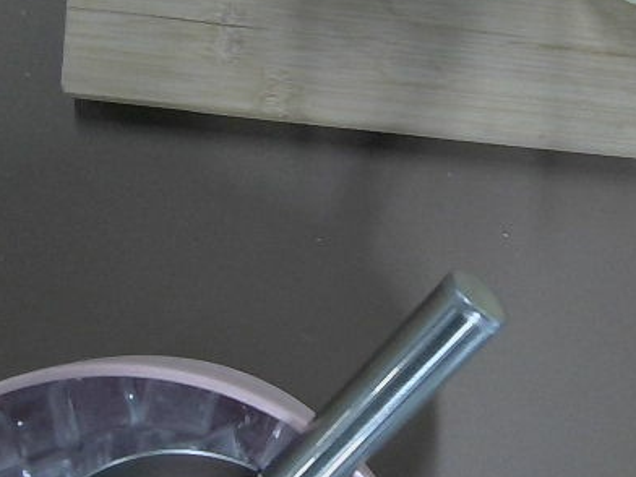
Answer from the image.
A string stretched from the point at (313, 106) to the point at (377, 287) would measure 8.1 cm.
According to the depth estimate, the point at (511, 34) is 28.6 cm from the camera.
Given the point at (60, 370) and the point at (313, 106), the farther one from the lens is the point at (313, 106).
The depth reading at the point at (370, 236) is 31.4 cm.
